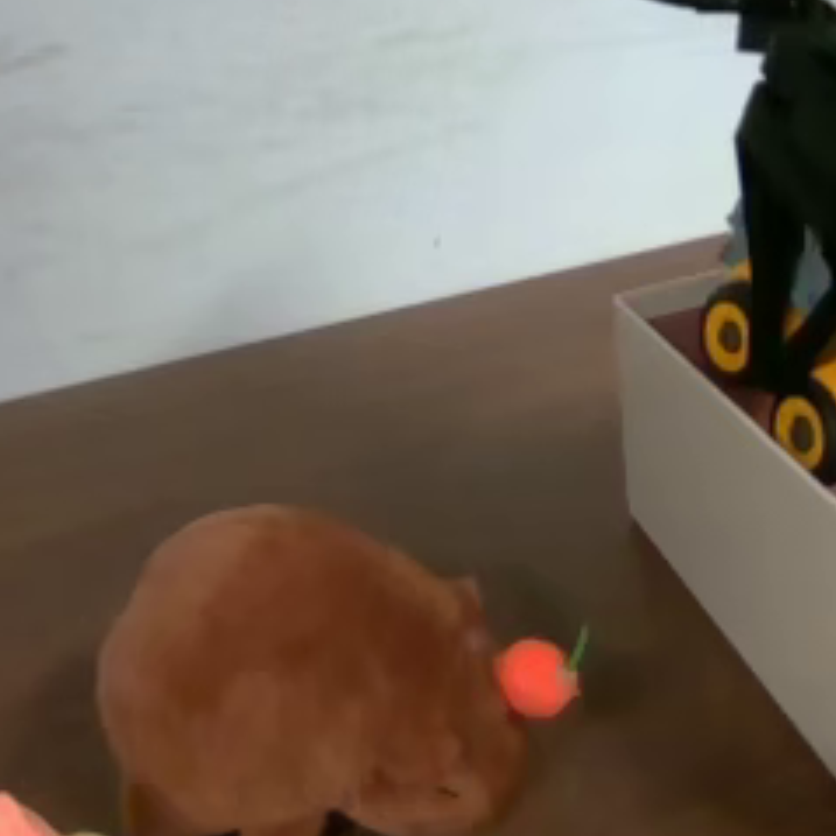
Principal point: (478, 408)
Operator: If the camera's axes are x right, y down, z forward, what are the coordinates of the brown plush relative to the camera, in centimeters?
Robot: (-4.4, 6.1, 28.3)
